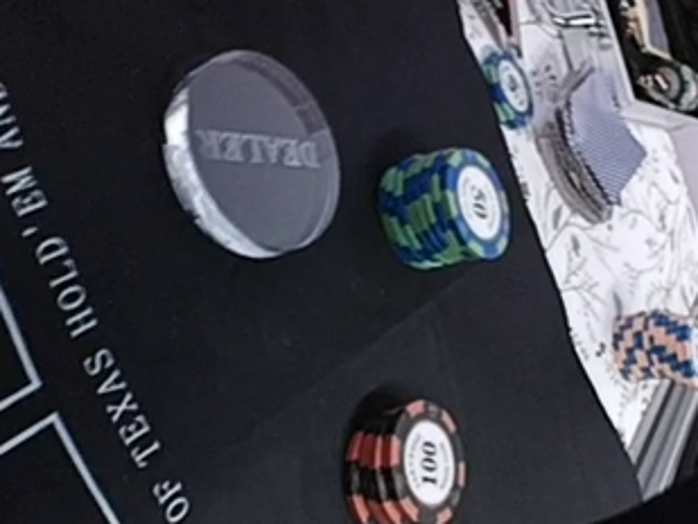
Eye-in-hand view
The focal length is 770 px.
For point column 640, row 93 and point column 604, row 457, which is farther from the camera?
point column 640, row 93
For point column 543, row 25 and point column 502, row 439, which is farther from the camera?
point column 543, row 25
For point column 68, row 114 and point column 516, row 482, which is farther from the camera?
point column 516, row 482
How far does point column 516, row 482 sit from point column 640, row 93? [mm]
326
I'd like the distance from the camera to point column 145, row 57. [mm]
197
